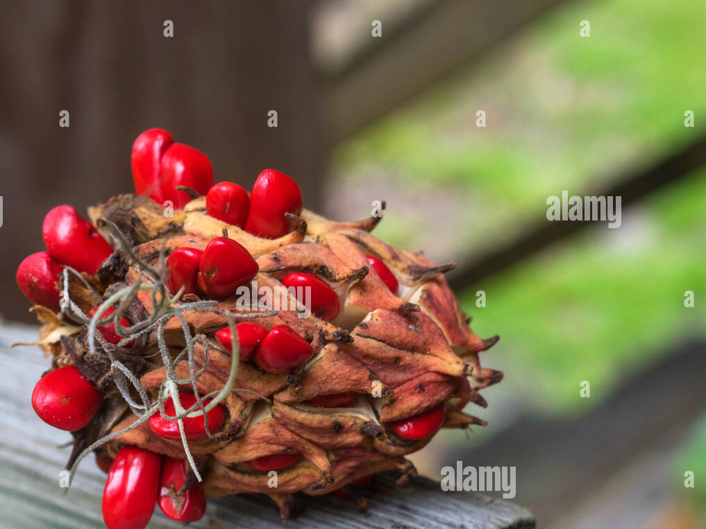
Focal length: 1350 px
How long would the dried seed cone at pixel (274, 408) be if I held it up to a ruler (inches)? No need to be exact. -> About 3 in
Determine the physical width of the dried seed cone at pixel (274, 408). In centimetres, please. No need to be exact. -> About 5 cm
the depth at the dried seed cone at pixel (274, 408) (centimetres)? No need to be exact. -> About 23 cm
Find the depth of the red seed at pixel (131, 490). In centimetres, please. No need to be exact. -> About 24 cm
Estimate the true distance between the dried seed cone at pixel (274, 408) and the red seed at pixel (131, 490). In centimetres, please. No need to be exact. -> About 3 cm
